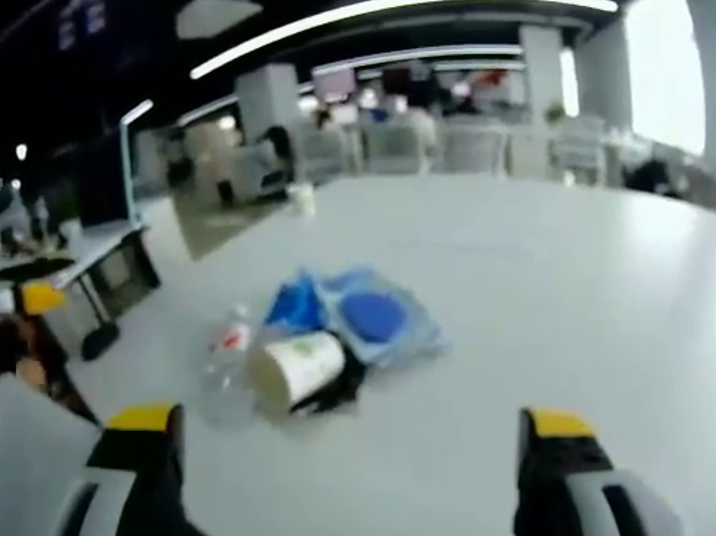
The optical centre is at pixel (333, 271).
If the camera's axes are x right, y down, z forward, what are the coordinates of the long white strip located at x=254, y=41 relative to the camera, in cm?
(-131.0, -335.9, 345.0)
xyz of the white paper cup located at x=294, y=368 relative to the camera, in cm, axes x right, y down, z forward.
(-4.7, 8.9, 27.5)
